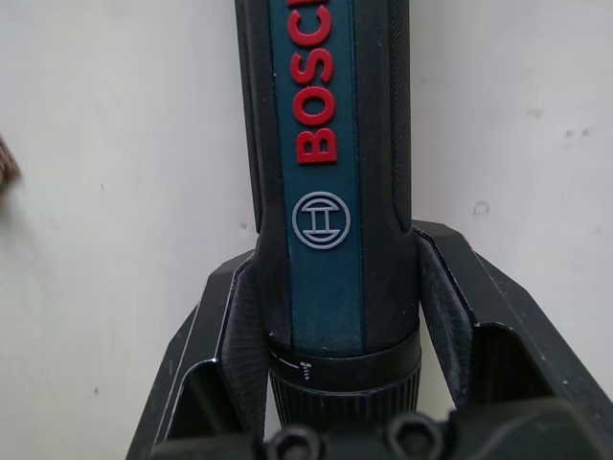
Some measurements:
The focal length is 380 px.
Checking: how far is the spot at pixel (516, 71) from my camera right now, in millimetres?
Estimated at 90 mm.
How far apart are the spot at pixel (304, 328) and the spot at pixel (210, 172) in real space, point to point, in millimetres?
Roughly 50 mm in a straight line.
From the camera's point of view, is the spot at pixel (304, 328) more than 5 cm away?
yep
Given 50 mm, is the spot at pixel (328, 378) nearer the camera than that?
nope
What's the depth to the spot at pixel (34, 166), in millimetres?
It's about 113 mm away.
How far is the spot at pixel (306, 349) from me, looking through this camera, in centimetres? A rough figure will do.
Somewhere near 8 cm.
